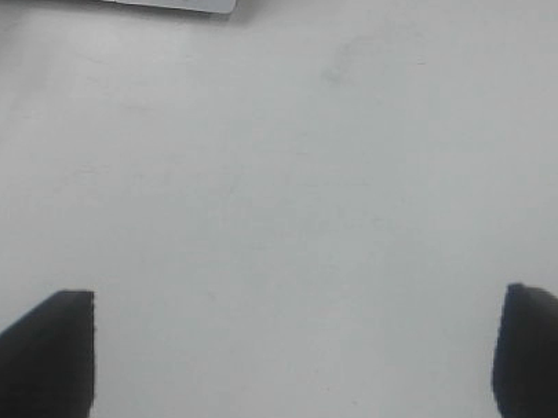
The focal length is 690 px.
Prompt: Let me know the depth of the point at column 538, row 46. Roughly is fine.
Response: It's about 51 centimeters away.

Prompt: Range to the point at column 18, row 340? Roughly is fine.
Response: Roughly 10 centimeters.

Prompt: Tell me: the point at column 229, row 107 or the point at column 383, row 382, which is nearer the camera?
Response: The point at column 383, row 382.

